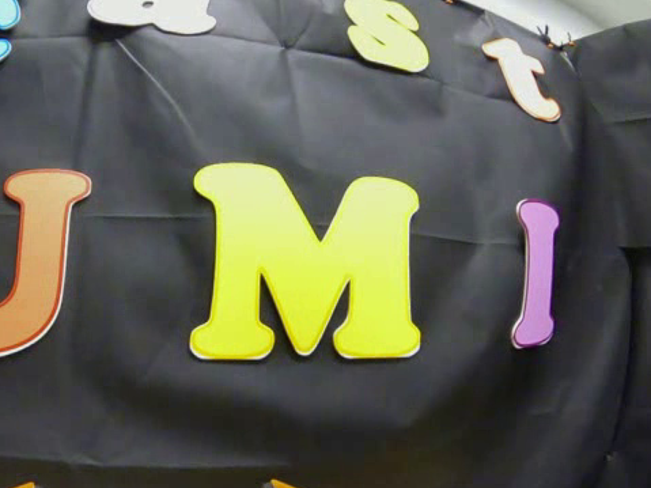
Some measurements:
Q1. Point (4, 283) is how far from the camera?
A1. 0.449 m

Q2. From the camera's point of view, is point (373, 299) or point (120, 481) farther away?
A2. point (373, 299)

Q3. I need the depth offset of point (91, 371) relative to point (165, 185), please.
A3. -0.098 m

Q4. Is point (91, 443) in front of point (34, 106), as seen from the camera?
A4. yes

